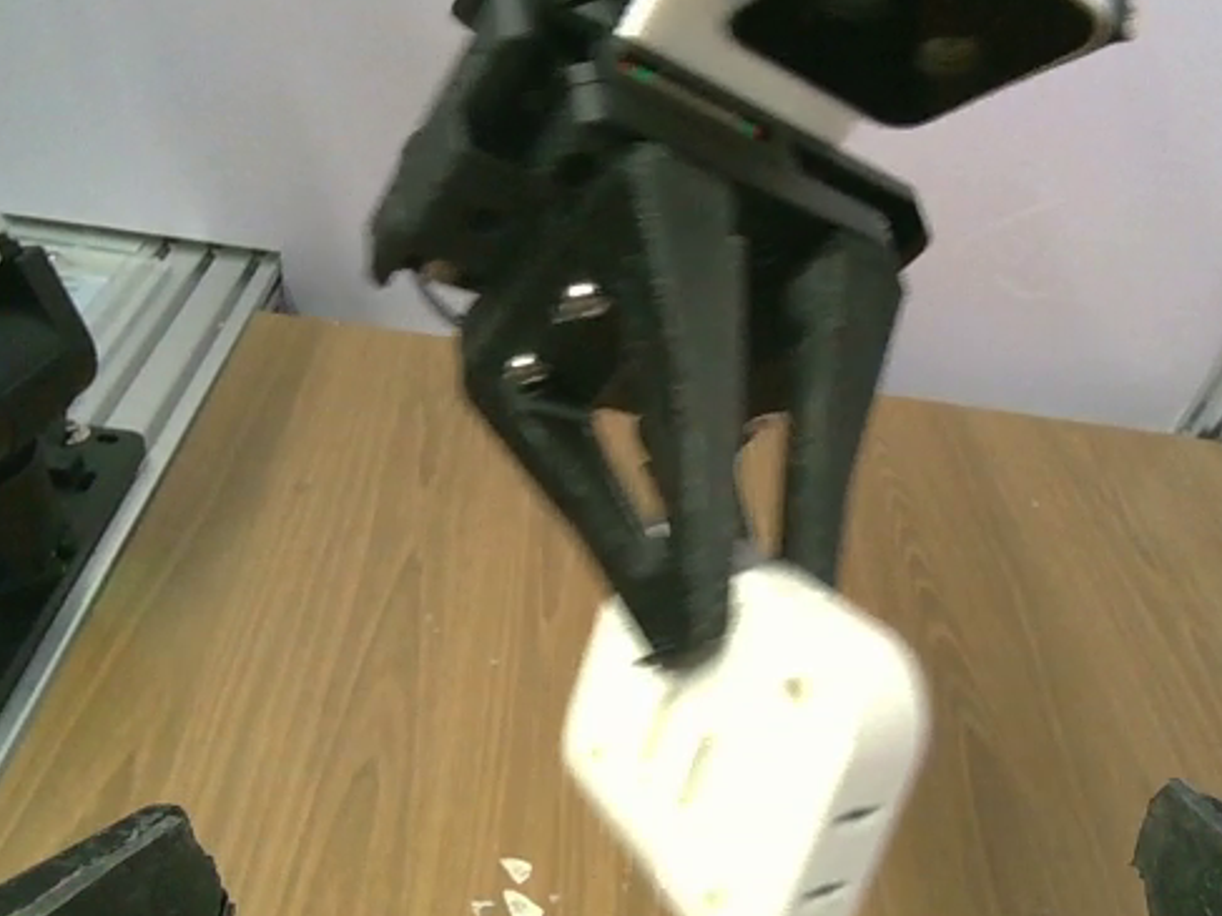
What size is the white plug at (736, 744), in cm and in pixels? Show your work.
Real span ≈ 5.5 cm
Edge pixels: (668, 899), (810, 578)
Span in pixels = √((810 - 668)² + (899 - 578)²) = 351 px
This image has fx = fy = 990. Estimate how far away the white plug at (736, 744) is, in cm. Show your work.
Depth = focal length · real span / span in pixels = 990 · 5.5 / 351 = 15.5 cm
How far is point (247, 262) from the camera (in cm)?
67.1
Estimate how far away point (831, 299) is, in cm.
17.7
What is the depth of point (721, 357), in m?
0.156
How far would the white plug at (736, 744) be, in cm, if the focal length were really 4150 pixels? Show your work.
Depth = focal length · real span / span in pixels = 4150 · 5.5 / 351 = 65.0 cm
